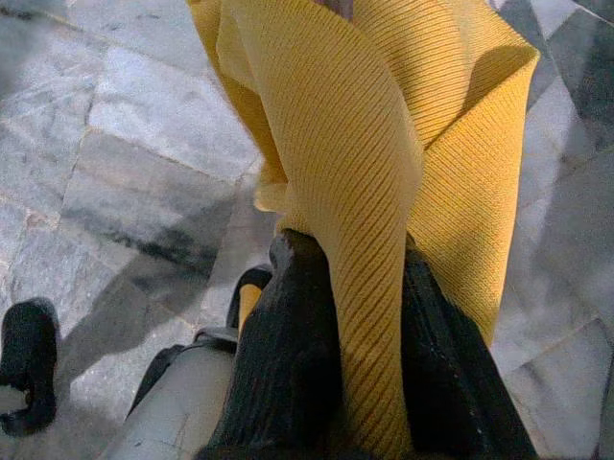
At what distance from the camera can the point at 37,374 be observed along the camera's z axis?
58.0 centimetres

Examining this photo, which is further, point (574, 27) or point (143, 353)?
point (574, 27)

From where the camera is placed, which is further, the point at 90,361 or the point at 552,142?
the point at 552,142

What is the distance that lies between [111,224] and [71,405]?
0.286 metres

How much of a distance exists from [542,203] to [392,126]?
30.94 inches

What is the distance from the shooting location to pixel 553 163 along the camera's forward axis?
0.740m

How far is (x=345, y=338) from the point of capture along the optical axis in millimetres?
58

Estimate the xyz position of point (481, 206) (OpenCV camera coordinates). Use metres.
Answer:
(0.043, -0.005, 0.096)

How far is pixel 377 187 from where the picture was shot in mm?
63

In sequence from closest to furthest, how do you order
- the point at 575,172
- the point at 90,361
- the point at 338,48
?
the point at 338,48, the point at 90,361, the point at 575,172

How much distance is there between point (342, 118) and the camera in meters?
0.067

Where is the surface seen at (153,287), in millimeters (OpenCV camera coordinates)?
(-251, 99, 634)

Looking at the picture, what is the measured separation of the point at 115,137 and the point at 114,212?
0.421 ft

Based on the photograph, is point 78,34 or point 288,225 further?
point 78,34

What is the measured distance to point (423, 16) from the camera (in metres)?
0.094

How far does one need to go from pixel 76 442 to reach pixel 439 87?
0.731 metres

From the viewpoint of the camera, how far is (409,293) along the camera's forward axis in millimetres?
63

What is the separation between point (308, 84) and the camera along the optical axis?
0.231 feet

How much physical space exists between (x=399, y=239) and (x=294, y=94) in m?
0.033

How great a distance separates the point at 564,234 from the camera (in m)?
0.725

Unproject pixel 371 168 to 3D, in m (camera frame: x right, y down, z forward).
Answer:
(0.011, -0.009, 0.064)

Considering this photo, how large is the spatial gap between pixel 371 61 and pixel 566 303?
806mm

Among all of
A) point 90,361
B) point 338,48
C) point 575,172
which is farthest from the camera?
point 575,172
